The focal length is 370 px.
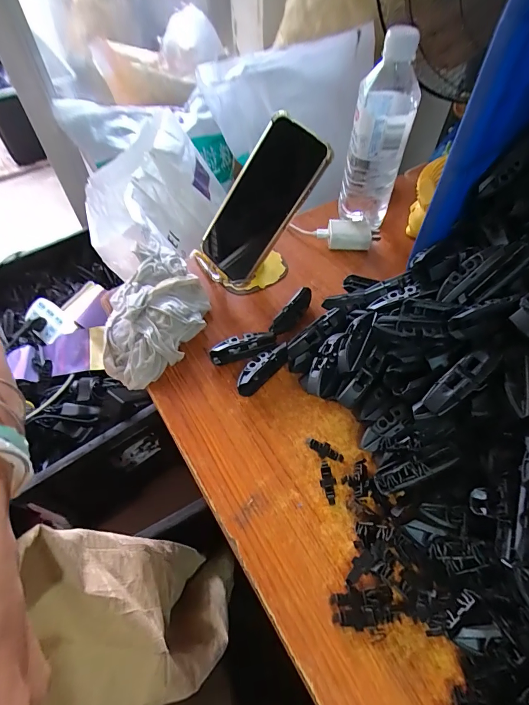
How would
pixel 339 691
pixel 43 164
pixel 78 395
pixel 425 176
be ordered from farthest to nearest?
pixel 43 164, pixel 78 395, pixel 425 176, pixel 339 691

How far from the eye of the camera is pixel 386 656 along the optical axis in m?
0.257

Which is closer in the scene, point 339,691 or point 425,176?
point 339,691

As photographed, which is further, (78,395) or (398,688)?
(78,395)

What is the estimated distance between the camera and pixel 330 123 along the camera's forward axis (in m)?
0.961

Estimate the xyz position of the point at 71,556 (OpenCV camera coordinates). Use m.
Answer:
(-0.121, 0.128, 0.233)

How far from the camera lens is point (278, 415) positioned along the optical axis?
0.361 meters

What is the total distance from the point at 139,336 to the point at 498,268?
34.7 centimetres

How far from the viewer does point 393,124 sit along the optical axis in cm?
41.3

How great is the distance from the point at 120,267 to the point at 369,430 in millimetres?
410

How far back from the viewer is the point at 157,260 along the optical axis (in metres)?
0.435

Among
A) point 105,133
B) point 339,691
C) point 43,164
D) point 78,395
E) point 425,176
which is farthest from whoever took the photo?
point 43,164

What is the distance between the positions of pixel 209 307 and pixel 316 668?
0.330 m

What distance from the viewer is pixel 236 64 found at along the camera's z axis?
821 mm

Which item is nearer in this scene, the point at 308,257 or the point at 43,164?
the point at 308,257

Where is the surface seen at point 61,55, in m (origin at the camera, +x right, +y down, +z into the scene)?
(-0.881, -1.288, 1.609)

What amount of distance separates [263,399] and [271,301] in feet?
0.436

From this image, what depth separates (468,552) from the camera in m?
0.270

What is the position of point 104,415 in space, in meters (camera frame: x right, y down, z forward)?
(-0.287, 0.113, 0.664)

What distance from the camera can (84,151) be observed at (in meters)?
0.921

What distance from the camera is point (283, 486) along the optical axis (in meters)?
0.320

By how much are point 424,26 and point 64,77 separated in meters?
1.877

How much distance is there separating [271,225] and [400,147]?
0.598 ft
